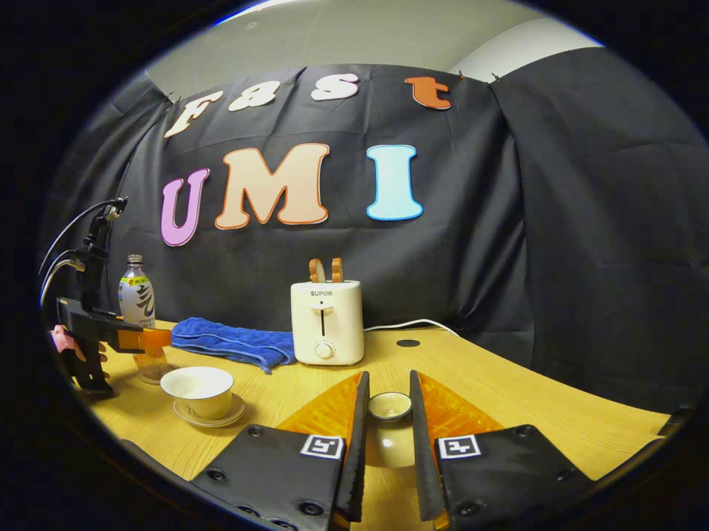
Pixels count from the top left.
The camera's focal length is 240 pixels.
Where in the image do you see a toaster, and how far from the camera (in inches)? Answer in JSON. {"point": [327, 322], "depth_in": 16.0}
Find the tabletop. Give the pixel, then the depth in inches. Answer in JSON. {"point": [510, 413], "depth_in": 7.0}
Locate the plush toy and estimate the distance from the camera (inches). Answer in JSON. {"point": null, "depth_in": null}
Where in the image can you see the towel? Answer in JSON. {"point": [231, 344]}
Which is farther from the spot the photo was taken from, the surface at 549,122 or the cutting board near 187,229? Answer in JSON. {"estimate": null}
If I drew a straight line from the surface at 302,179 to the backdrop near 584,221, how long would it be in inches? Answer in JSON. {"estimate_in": 33.9}
